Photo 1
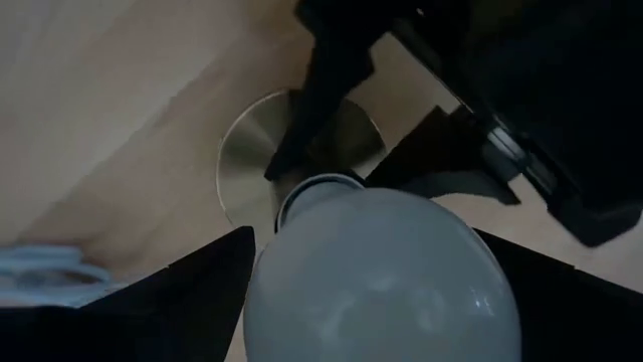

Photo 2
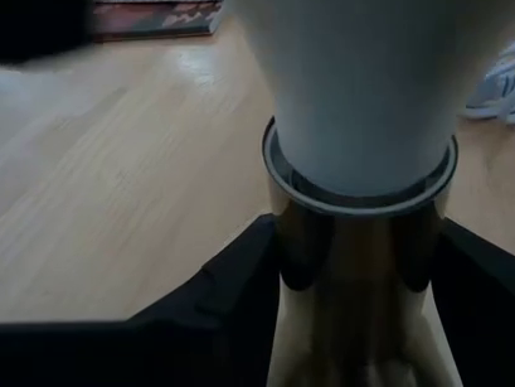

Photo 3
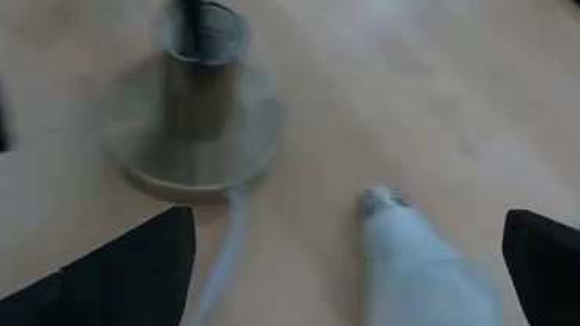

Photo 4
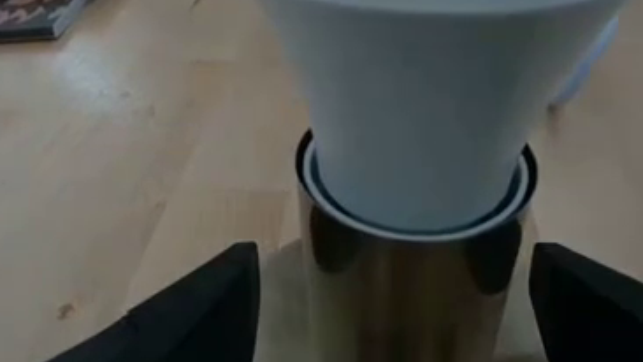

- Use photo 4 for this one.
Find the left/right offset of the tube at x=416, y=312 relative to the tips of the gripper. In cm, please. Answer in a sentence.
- I'd say 0.4 centimeters to the right.
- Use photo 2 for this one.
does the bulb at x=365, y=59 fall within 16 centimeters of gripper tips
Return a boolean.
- True
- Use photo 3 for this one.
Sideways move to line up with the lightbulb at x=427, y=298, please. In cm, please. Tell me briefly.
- Something like 5.1 centimeters to the right.
